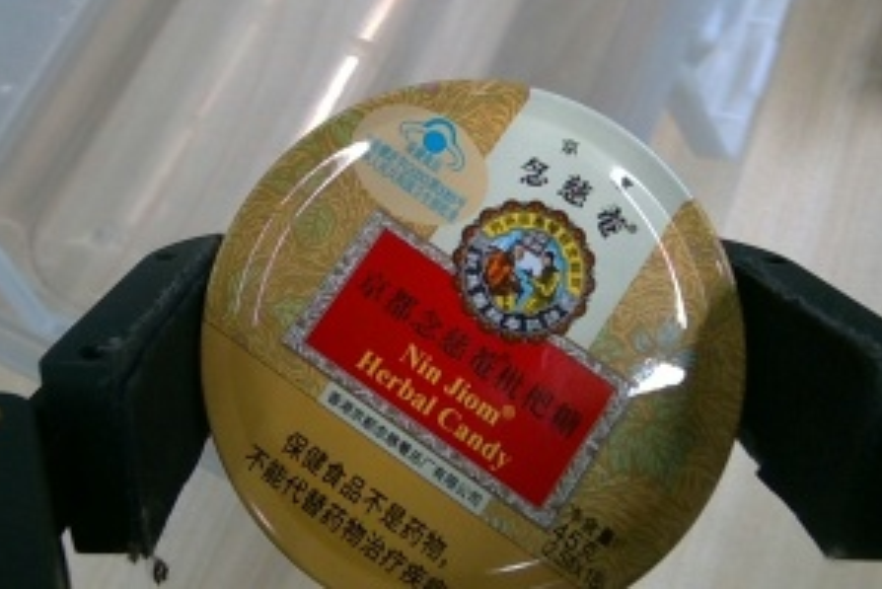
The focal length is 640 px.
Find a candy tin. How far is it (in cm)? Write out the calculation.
Location: (475, 324)
Endpoints: (205, 334), (741, 334)
Size in pixels = 741 - 205 = 536 px
Actual size ≈ 6.8 cm
Depth = focal length × actual size / size in pixels = 640 × 6.8 / 536 = 8.1 cm
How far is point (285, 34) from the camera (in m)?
0.263
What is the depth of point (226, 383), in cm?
8.0
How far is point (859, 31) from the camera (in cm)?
25.9
